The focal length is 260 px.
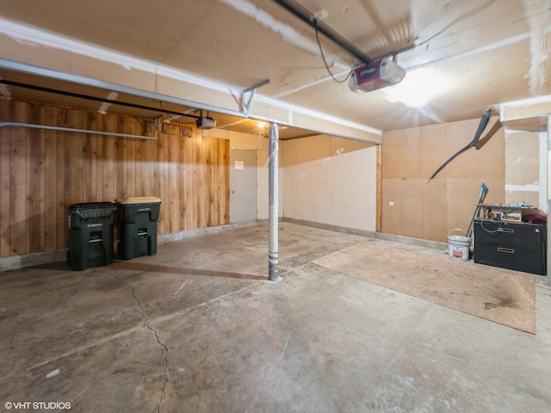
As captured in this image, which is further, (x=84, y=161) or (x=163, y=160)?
(x=163, y=160)

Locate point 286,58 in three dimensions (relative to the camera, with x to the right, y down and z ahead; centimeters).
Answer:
(10, -134, 233)

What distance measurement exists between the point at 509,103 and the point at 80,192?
21.9ft

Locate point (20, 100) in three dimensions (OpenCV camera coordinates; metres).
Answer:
(-3.63, -1.51, 3.66)

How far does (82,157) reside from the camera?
4266mm

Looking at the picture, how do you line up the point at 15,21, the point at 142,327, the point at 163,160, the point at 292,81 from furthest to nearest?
the point at 163,160
the point at 292,81
the point at 142,327
the point at 15,21

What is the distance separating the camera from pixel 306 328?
2.33 meters

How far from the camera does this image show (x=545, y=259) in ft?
11.8

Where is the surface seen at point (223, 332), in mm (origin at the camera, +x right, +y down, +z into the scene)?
(-457, 1107, 2256)

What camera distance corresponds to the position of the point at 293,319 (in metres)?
2.47

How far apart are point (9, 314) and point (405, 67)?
4.56m

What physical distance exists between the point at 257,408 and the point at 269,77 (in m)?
2.85

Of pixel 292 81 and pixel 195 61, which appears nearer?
pixel 195 61

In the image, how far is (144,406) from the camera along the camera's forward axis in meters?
1.52

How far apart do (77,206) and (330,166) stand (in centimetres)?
540

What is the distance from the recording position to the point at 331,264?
4043 mm

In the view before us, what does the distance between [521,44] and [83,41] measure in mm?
3484

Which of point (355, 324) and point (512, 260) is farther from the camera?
point (512, 260)

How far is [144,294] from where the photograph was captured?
2.96 m

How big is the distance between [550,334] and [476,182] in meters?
3.09

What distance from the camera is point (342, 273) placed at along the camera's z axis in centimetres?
368

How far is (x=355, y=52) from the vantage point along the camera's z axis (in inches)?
85.8

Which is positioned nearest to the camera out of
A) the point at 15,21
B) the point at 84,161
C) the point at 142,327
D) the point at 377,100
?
the point at 15,21
